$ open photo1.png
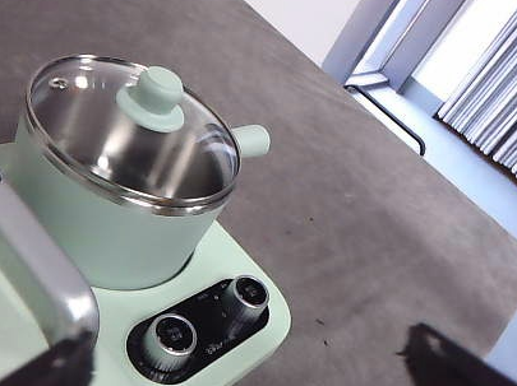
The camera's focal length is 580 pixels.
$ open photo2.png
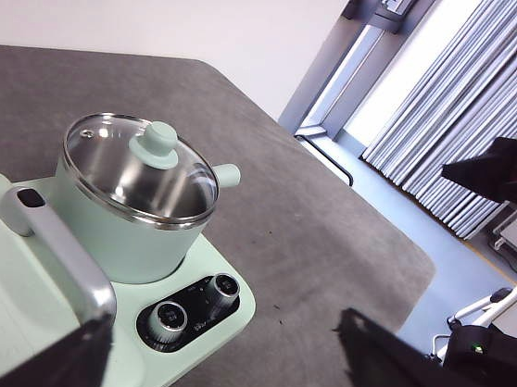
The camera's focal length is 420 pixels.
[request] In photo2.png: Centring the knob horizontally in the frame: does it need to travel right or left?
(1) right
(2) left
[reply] 1
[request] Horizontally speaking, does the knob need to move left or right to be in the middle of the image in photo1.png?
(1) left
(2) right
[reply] 2
